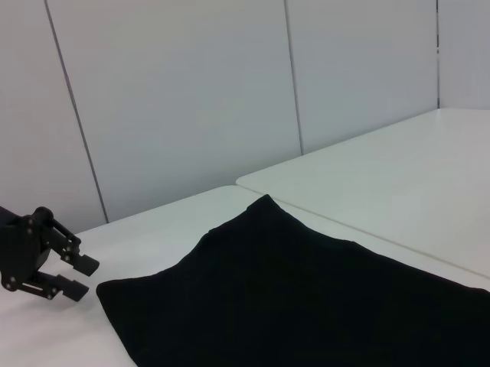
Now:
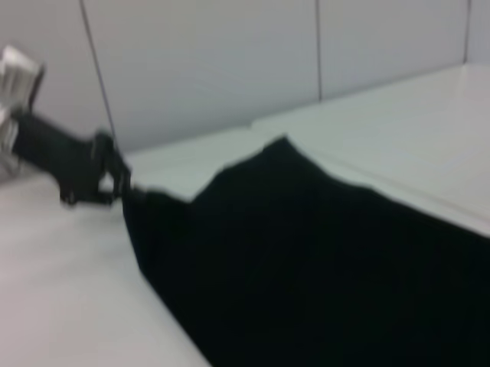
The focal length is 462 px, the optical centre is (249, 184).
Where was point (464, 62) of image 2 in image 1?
[438, 107]
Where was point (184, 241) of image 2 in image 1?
[171, 312]
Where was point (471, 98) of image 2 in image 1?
[446, 143]
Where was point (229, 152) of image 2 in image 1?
[215, 212]
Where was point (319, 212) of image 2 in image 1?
[305, 271]
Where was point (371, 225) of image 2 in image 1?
[357, 282]
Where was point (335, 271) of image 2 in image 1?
[323, 335]
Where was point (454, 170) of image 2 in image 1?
[434, 220]
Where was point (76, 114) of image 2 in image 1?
[62, 184]
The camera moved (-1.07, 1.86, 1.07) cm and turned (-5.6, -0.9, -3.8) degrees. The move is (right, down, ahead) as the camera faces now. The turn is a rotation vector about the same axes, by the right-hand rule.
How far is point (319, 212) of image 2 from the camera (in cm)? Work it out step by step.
In image 1: (305, 271)
Lens distortion: small
Corrected for the turn = (305, 271) rotated by (5.6, 0.9, 3.8) degrees = (307, 229)
Parallax in y = 229 - 212 = 17 px
Pixels from centre = 229 - 184 = 45 px
Depth = (focal length · move down - pixels from centre · move ahead) / parallax = (462 · 1.86 - 45 · 1.07) / 17 = (859.32 - 48.15) / 17 = 811.17 / 17 = 47.7 cm
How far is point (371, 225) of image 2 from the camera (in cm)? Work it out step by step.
In image 1: (357, 282)
Lens distortion: small
Corrected for the turn = (357, 282) rotated by (5.6, 0.9, 3.8) degrees = (358, 243)
Parallax in y = 243 - 225 = 18 px
Pixels from centre = 243 - 184 = 59 px
Depth = (focal length · move down - pixels from centre · move ahead) / parallax = (462 · 1.86 - 59 · 1.07) / 18 = (859.32 - 63.13) / 18 = 796.19 / 18 = 44.2 cm
